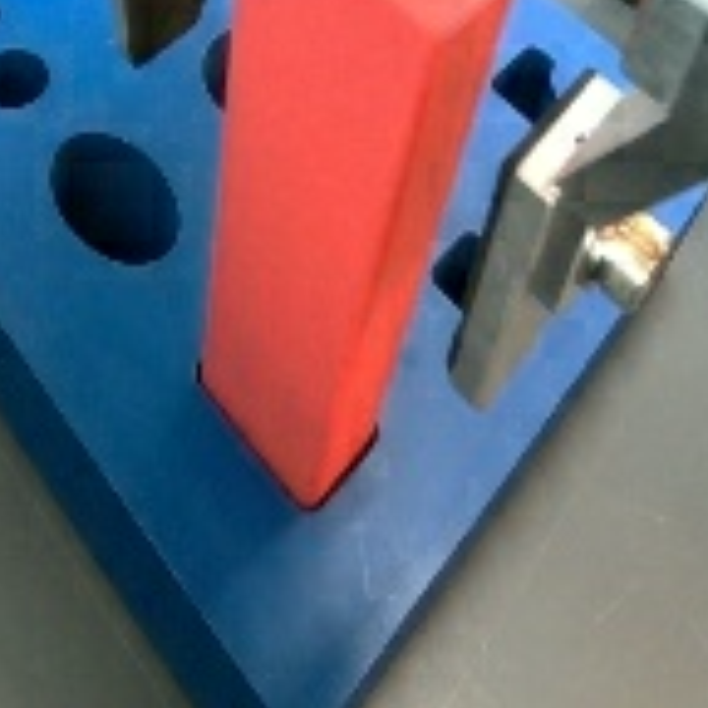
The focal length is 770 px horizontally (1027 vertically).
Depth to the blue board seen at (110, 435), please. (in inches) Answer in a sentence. Seen from the camera, the blue board seen at (110, 435) lies at a depth of 7.3 inches.
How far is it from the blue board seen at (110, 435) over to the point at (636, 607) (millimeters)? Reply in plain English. Straight-line distance, the blue board seen at (110, 435) to the point at (636, 607): 168 millimeters.
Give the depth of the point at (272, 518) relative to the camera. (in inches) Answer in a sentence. In this image, the depth of the point at (272, 518) is roughly 7.3 inches.
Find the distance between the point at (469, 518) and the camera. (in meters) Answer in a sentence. Seen from the camera, the point at (469, 518) lies at a depth of 0.197 meters.
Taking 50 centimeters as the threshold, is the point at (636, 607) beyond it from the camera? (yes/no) no
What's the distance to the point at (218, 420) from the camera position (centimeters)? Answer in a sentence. Looking through the camera, the point at (218, 420) is about 19.3 centimeters away.
